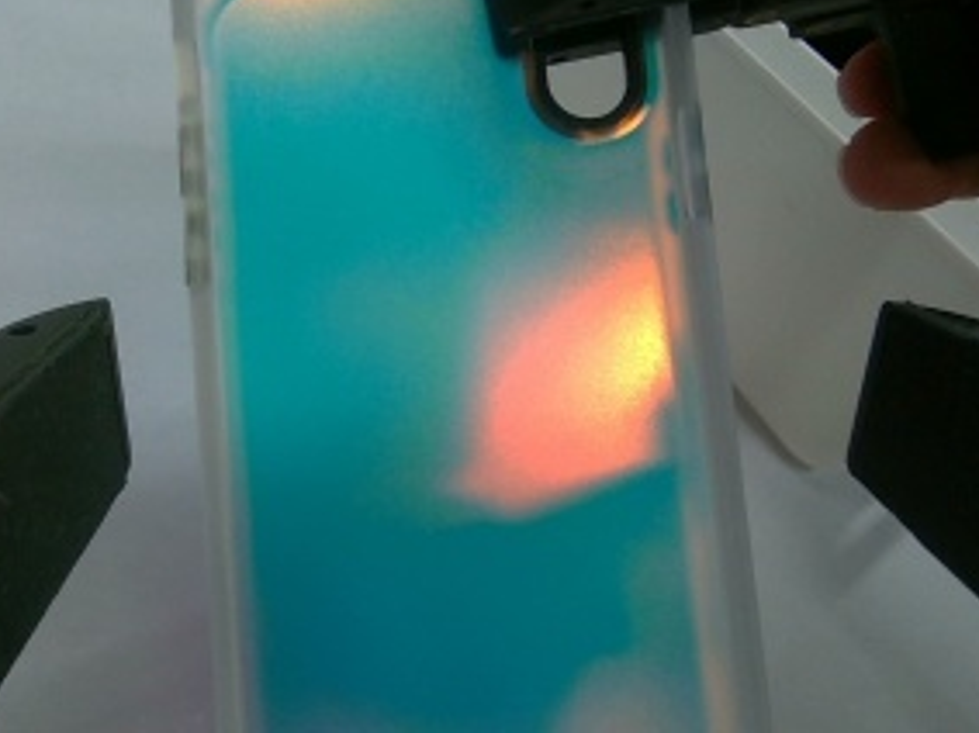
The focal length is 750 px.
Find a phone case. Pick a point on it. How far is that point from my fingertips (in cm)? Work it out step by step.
Where the fingertips would meet: at (475, 331), depth ≈ 11.2 cm
Phone case: at (465, 413), depth ≈ 10.7 cm
Ahead = object depth − fingertip depth = 10.7 − 11.2 = -0.5 cm
Right of the fingertips ≈ -0.2 cm
Down from the fingertips ≈ 1.1 cm
Straight-line distance = √(ahead² + right² + down²) = √((-0.5)² + (-0.2)² + 1.1²) = 1.2 cm
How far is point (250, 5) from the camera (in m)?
0.10
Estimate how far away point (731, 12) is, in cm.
13.0
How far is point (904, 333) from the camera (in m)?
0.08
